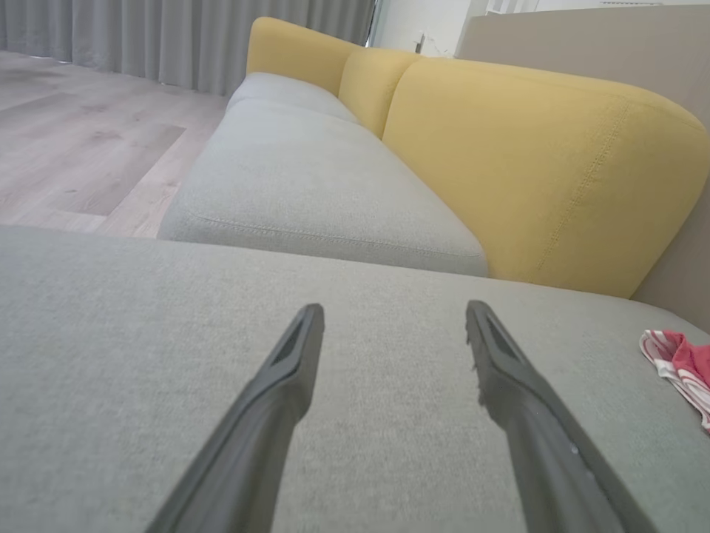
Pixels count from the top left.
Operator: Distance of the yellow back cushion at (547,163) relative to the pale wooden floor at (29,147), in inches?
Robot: 69.0
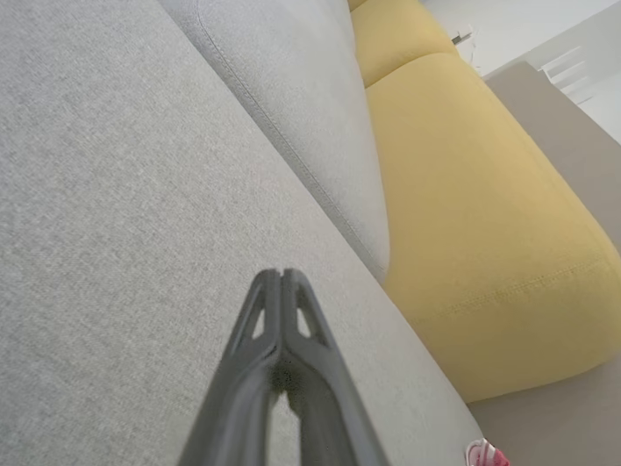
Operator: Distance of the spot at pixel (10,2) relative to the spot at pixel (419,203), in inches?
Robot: 33.5
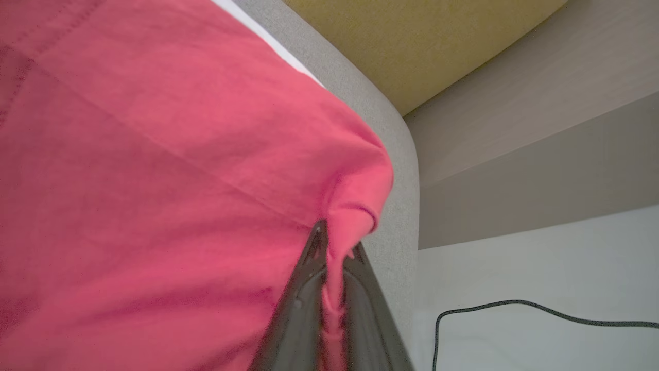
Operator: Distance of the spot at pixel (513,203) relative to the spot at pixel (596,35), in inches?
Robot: 8.8
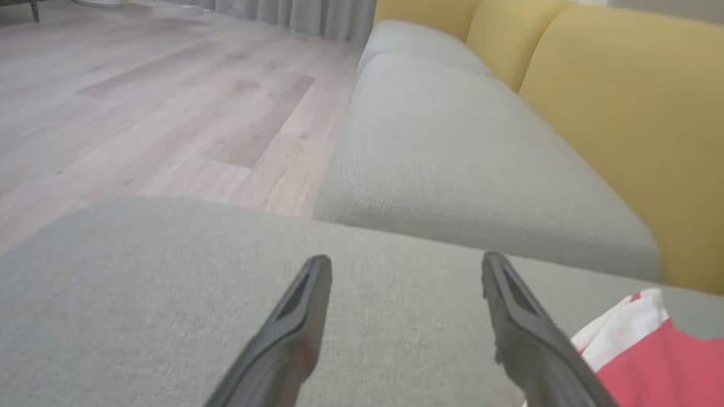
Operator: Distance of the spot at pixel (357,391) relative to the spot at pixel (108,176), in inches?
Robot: 42.4
